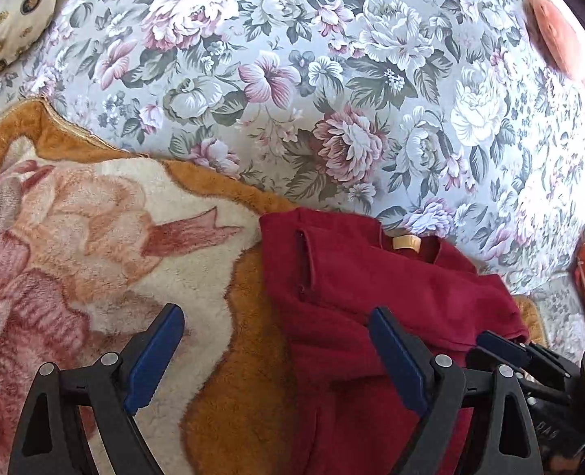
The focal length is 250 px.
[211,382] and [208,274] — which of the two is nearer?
[211,382]

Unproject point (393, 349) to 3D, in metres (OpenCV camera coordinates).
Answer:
(0.040, 0.043, 0.085)

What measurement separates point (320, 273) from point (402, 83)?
237mm

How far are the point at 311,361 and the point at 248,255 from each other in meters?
0.110

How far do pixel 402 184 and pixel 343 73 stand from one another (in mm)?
144

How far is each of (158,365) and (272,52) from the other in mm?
286

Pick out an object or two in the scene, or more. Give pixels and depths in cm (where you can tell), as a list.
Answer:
- floral bedspread (320, 80): 22.8 cm
- tan neck label (406, 243): 29.6 cm
- orange-red cushion (544, 23)
- small dark red shirt (361, 287): 19.0 cm

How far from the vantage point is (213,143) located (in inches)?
10.01

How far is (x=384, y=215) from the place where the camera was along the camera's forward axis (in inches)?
11.70

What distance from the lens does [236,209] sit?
0.806 feet

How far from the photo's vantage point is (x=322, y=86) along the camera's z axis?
230 millimetres

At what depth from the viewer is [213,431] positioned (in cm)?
10.7

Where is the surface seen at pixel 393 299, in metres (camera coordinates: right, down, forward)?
(0.087, 0.052, 0.197)

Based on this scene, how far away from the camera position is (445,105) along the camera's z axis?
241mm

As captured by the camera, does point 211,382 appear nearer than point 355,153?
Yes

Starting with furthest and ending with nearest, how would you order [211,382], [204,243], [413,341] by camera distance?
[204,243], [211,382], [413,341]

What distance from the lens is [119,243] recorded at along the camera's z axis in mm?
161

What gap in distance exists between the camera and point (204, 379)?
12.8 centimetres
